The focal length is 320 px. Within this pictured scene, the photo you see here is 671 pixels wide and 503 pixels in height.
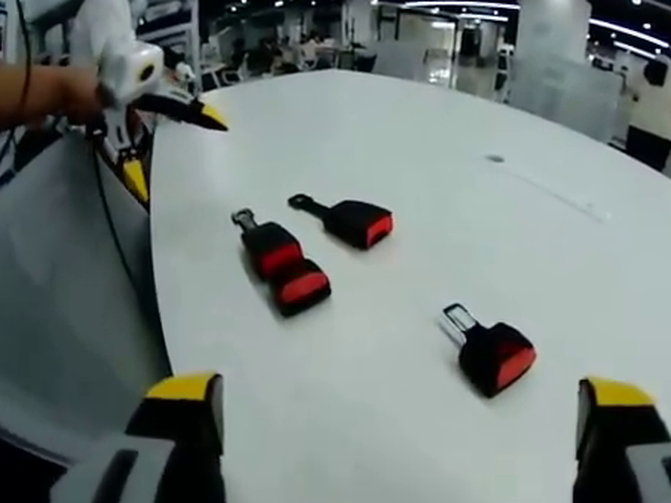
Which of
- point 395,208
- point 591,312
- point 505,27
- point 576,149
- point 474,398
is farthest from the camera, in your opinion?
point 505,27

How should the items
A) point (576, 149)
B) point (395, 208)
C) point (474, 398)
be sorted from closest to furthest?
point (474, 398), point (395, 208), point (576, 149)

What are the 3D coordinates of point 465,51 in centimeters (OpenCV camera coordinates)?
(223.1, -370.6, 453.3)

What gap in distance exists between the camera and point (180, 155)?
2.164 ft

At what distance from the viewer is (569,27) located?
287.1 centimetres

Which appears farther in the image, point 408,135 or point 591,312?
point 408,135

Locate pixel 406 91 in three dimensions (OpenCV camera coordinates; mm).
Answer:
(266, -650, 1128)

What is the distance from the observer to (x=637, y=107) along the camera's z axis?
8.390 feet

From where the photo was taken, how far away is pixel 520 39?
3.603 meters

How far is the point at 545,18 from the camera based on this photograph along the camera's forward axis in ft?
10.137

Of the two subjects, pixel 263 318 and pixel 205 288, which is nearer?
pixel 263 318

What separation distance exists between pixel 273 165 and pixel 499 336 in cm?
46.9

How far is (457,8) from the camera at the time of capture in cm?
445.5

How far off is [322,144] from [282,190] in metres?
0.204

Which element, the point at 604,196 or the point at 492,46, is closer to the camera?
the point at 604,196

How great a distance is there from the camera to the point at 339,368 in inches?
9.15

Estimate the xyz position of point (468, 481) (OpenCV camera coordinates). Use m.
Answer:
(0.078, 0.151, 0.149)

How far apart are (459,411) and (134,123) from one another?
445 millimetres

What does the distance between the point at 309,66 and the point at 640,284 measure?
5.312 m

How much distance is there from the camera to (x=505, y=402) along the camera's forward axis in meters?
0.189

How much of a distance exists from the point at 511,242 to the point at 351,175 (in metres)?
0.268

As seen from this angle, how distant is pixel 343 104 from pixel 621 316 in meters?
0.931

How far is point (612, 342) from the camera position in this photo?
0.672 ft
